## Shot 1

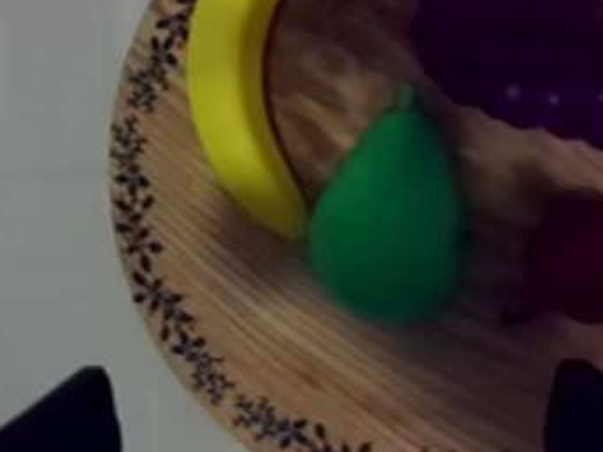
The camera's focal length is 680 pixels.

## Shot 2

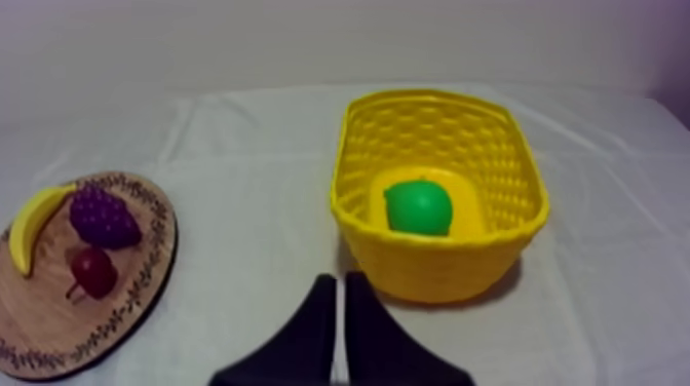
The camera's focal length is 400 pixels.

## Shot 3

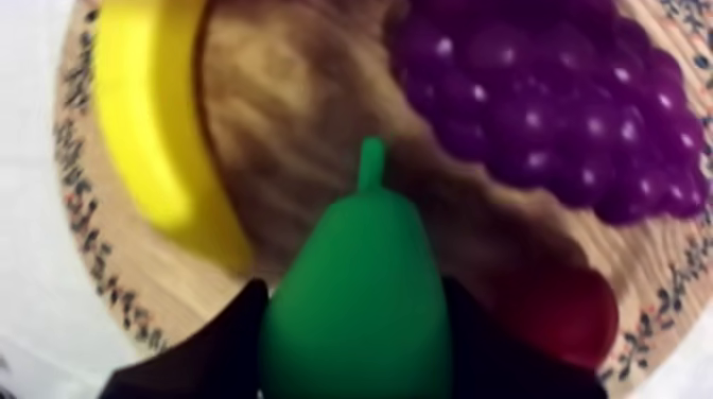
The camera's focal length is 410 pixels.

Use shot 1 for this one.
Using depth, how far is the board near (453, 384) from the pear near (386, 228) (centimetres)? They're about 8.9 cm apart.
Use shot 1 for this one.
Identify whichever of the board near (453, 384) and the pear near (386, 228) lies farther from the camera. It would be the board.
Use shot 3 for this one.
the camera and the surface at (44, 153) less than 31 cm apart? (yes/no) yes
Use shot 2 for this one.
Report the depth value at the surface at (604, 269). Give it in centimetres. 36.7 cm from the camera.
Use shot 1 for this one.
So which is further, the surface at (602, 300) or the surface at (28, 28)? It's the surface at (28, 28).
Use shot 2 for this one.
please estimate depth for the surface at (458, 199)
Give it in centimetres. That's 44.7 cm.
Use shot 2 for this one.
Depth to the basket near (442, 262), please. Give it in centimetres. Roughly 28.7 cm.
